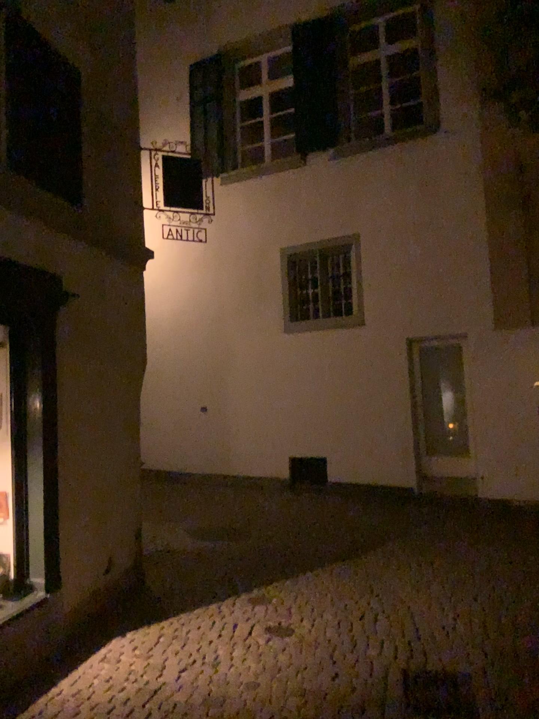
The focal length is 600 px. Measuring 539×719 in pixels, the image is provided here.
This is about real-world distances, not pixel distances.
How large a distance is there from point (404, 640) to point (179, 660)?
1.45 metres

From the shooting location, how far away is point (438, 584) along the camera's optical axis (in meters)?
4.80

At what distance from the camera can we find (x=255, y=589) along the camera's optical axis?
4.77m

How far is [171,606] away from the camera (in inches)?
178

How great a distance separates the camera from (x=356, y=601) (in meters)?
4.51

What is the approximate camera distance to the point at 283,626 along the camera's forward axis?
4.12 metres

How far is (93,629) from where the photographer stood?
4086mm

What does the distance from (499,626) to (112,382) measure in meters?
3.37

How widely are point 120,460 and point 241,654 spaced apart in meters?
1.86

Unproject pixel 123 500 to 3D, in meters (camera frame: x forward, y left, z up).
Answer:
(4.92, 1.20, -1.22)

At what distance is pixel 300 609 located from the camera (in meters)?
4.39

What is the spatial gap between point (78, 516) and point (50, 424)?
0.75 m

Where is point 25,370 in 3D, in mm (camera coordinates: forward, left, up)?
(3812, 1555, -122)

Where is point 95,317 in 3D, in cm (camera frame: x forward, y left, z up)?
(459, 133, 26)

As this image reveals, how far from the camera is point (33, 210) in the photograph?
383 centimetres

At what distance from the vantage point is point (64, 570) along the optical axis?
3.92m
